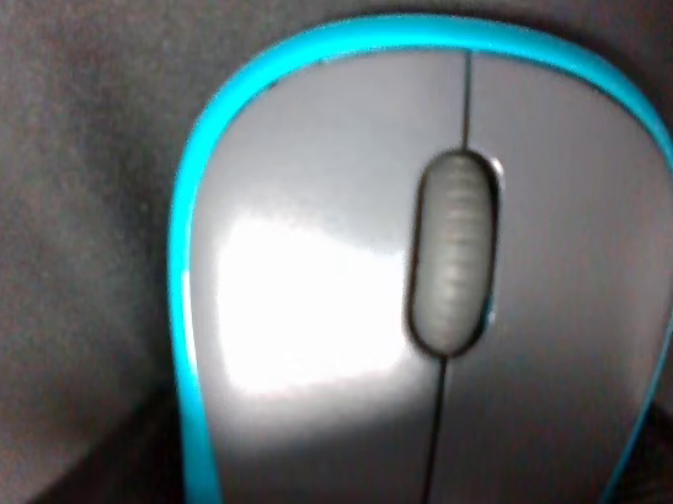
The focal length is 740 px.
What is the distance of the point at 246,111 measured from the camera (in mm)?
84

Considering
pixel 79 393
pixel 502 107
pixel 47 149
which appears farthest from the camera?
pixel 79 393

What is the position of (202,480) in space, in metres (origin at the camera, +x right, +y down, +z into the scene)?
(-0.017, 0.029, 0.096)

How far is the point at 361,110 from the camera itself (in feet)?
0.27

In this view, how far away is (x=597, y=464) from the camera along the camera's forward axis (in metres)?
0.09

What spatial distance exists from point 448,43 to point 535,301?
32 millimetres

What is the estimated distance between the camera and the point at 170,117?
10.5cm

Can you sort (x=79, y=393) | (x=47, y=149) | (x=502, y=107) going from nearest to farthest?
(x=502, y=107)
(x=47, y=149)
(x=79, y=393)

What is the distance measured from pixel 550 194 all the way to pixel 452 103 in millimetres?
16

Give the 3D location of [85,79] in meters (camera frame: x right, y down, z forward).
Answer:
(-0.034, -0.023, 0.102)

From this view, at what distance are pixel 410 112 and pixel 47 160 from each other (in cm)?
5.5

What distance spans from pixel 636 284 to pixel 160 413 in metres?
0.07

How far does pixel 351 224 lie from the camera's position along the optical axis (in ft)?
0.28

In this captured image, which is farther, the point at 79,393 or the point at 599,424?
the point at 79,393

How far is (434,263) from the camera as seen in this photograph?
0.09 meters

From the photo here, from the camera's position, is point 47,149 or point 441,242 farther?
point 47,149

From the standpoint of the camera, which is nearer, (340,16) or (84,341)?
(340,16)

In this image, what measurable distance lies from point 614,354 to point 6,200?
8.6cm

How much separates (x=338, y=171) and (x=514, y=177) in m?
0.02

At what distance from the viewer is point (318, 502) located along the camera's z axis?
0.311ft

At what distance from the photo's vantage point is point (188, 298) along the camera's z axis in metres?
0.09

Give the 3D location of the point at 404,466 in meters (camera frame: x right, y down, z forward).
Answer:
(0.008, 0.027, 0.093)

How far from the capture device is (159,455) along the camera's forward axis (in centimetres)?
10.6
